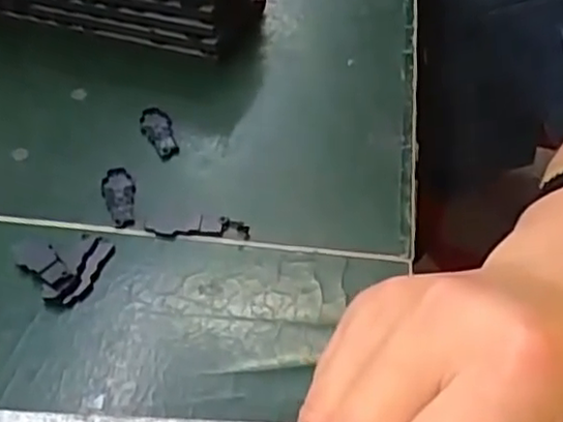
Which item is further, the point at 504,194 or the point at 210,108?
the point at 504,194

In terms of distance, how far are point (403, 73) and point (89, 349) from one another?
0.805 ft

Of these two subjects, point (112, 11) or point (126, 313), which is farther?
point (112, 11)

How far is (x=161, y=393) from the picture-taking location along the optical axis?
28.2 cm

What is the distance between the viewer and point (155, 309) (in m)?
0.309

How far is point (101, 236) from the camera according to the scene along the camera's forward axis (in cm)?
33.6

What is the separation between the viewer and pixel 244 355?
0.290 meters

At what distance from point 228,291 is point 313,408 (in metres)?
0.123

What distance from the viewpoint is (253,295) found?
0.308 m

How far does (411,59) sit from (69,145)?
8.21 inches

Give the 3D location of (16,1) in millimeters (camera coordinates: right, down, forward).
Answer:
(-174, -137, 457)

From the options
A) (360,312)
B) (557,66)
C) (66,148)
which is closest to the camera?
(360,312)

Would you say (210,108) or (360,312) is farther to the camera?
(210,108)

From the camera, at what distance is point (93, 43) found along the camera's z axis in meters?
0.451

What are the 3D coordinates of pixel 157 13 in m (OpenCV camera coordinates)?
(-0.074, -0.119, 0.423)

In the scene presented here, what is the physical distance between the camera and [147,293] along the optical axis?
31.4 centimetres

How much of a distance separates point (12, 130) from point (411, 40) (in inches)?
9.75

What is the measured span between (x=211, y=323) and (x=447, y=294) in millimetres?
143

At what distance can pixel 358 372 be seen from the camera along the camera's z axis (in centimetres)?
18.9

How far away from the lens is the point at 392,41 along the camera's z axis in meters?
0.450

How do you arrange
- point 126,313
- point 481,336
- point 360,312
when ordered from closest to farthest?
point 481,336, point 360,312, point 126,313

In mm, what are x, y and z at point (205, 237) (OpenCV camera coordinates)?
(-36, 13, 338)

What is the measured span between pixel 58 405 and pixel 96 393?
0.051ft
